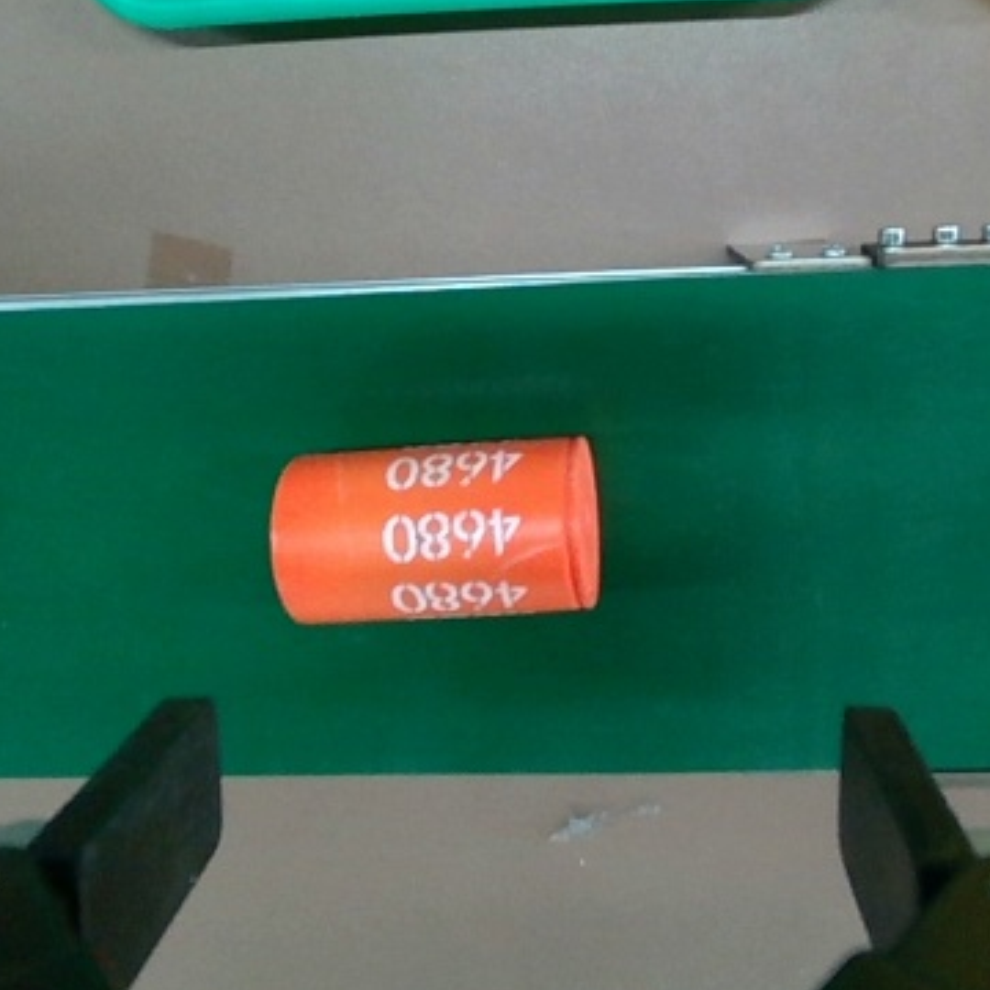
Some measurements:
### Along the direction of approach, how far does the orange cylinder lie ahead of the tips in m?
0.087 metres.

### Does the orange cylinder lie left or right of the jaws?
Left.

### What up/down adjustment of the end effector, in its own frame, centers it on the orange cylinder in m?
Up by 0.007 metres.

